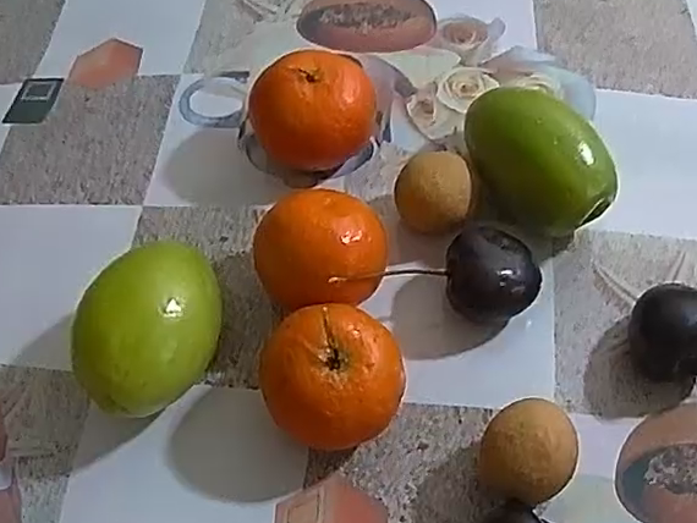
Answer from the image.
If this photo were turned upside down, would the green fruit at pixel [151, 313] show up to the right or left of the tan round fruit at pixel [525, 462]?
Right
To have a horizontal scan of the image reach the green fruit at pixel [151, 313] before the tan round fruit at pixel [525, 462], should it begin at the right or left edge?
Left
